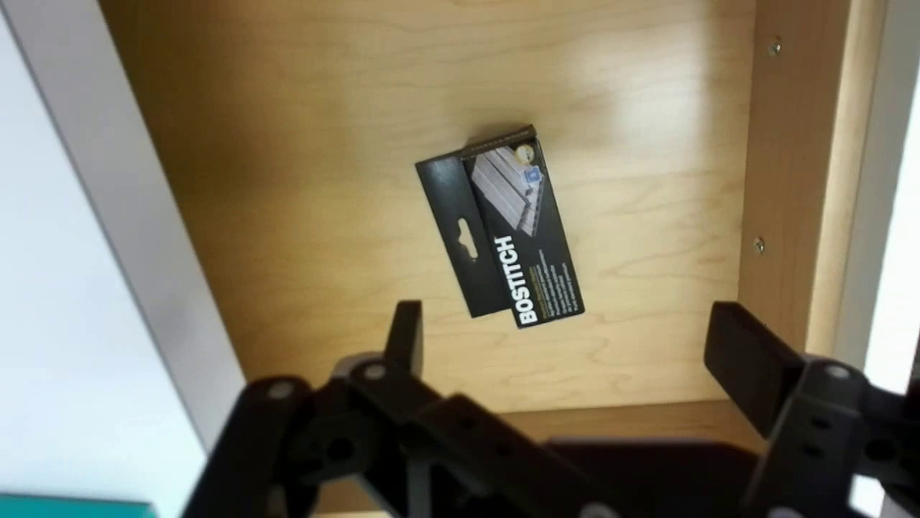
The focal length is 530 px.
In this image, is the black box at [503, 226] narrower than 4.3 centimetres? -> no
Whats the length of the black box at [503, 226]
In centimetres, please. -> 11.7 centimetres
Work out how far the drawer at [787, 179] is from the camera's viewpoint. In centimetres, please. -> 25.1 centimetres
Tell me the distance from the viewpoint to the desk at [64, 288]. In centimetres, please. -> 18.4 centimetres
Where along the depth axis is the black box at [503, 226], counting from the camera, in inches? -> 12.0 inches
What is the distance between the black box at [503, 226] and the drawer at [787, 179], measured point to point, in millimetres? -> 143 millimetres
